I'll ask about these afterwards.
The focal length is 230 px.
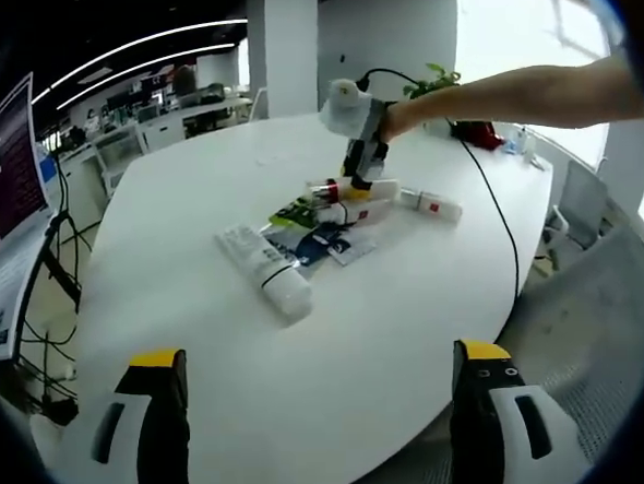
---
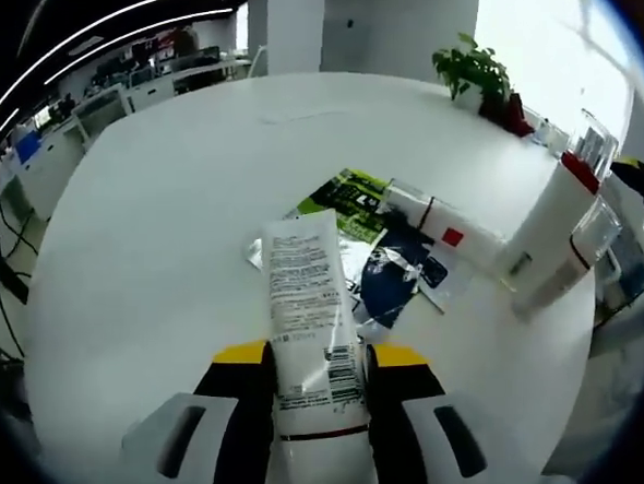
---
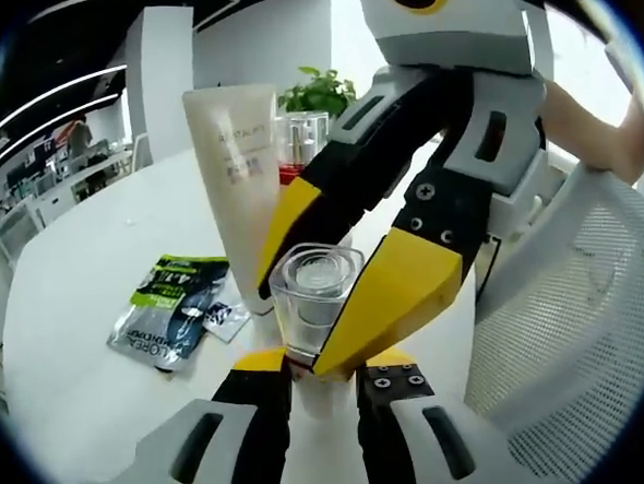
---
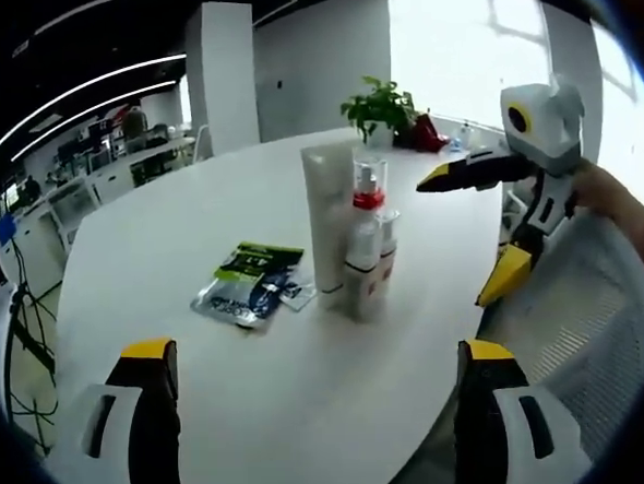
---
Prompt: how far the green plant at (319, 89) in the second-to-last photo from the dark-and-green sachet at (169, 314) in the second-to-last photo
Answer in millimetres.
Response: Close to 975 millimetres.

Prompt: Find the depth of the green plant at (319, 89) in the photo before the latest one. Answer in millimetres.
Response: Roughly 830 millimetres from the viewpoint.

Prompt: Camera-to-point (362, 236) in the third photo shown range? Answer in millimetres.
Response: The camera is 317 millimetres from point (362, 236) in the third photo shown.

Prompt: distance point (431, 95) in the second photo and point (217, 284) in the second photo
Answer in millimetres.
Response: Roughly 1060 millimetres in a straight line.

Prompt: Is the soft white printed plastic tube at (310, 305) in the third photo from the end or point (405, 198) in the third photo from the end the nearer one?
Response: The soft white printed plastic tube at (310, 305) in the third photo from the end is closest.

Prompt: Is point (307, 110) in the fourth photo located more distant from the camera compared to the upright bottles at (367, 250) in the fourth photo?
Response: yes

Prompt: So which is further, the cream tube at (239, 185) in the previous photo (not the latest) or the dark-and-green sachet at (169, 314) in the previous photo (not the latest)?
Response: It's the dark-and-green sachet.

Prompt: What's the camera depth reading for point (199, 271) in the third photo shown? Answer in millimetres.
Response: Point (199, 271) in the third photo shown sits about 249 millimetres away.

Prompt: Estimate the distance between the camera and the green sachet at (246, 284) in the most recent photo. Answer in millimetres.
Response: About 301 millimetres from the camera.

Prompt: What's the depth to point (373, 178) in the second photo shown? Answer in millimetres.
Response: 246 millimetres from the camera.

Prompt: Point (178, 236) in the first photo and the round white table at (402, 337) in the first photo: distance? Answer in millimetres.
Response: Roughly 358 millimetres.

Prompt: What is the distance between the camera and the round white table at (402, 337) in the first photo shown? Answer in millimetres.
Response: It's about 213 millimetres away.

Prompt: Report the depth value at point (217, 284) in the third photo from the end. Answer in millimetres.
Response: Depth: 150 millimetres.

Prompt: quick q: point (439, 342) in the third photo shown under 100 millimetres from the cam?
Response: no

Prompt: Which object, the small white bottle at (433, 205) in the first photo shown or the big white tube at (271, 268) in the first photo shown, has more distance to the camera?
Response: The small white bottle is deeper.

